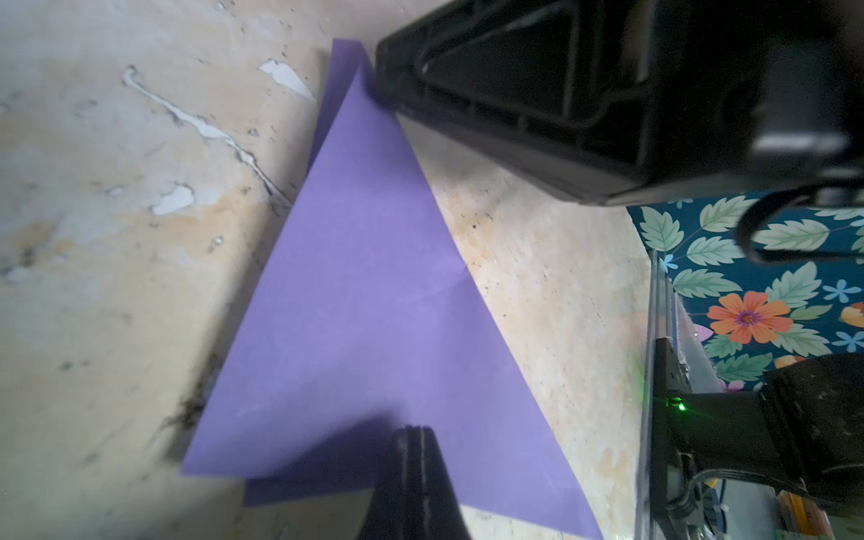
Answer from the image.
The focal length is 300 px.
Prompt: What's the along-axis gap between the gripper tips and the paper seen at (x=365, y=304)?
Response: ~1 inch

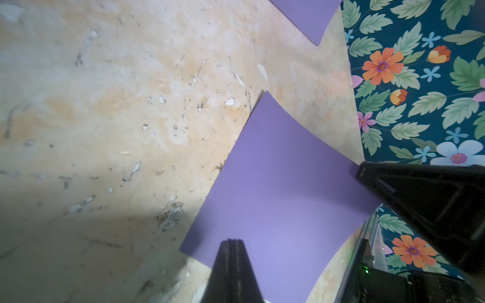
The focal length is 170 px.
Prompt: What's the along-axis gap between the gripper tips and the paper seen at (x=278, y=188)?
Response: ~2 inches

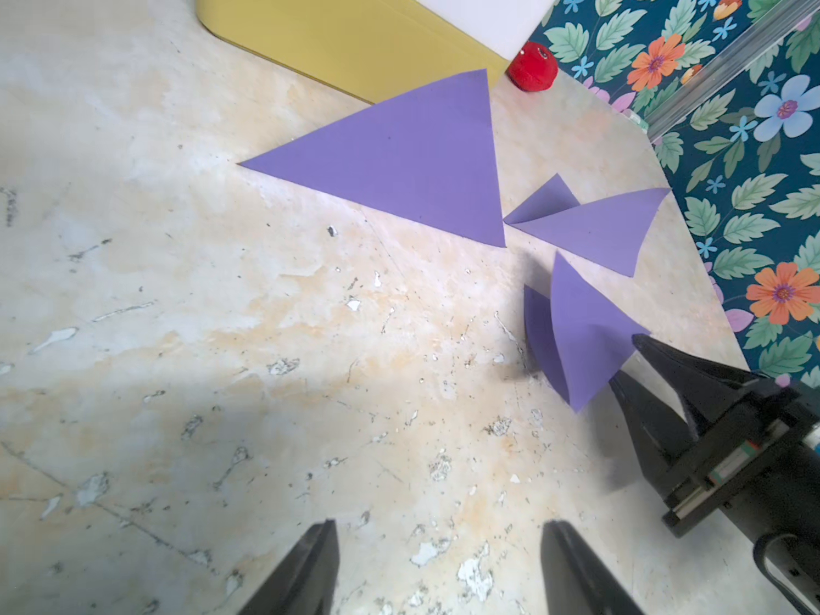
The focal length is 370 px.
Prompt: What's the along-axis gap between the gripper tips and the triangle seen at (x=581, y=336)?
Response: ~7 inches

